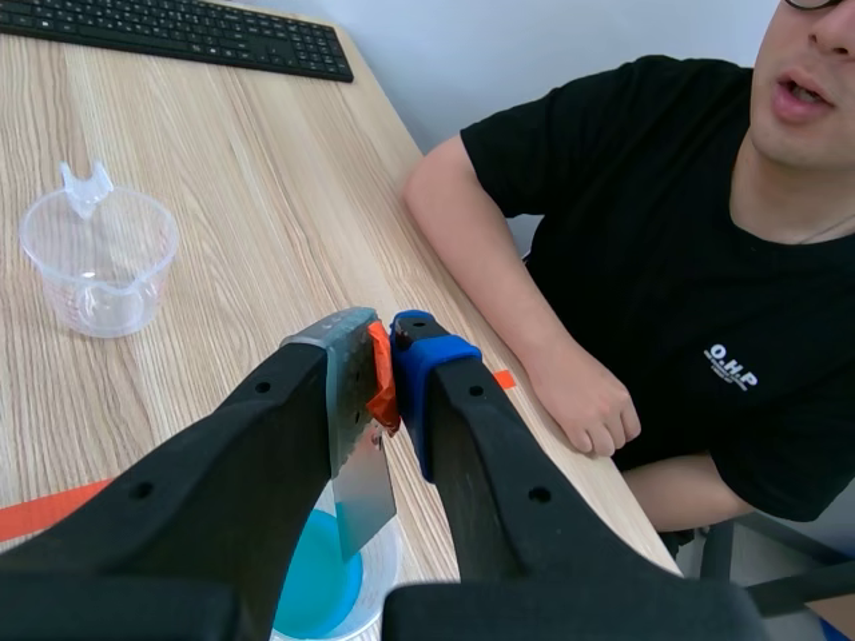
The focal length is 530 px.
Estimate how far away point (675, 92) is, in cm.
51.9
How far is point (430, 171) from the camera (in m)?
0.597
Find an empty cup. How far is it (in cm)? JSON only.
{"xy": [100, 261], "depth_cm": 43.5}
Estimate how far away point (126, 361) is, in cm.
39.9
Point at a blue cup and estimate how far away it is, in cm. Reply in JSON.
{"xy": [322, 588], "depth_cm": 34.5}
